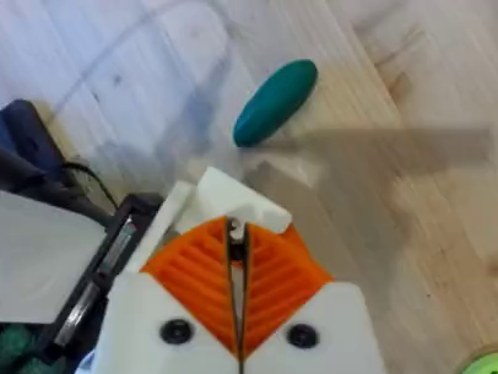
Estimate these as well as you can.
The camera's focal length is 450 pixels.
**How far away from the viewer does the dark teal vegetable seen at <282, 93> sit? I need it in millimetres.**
359 mm

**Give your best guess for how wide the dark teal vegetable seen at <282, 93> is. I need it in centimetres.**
3.4 cm

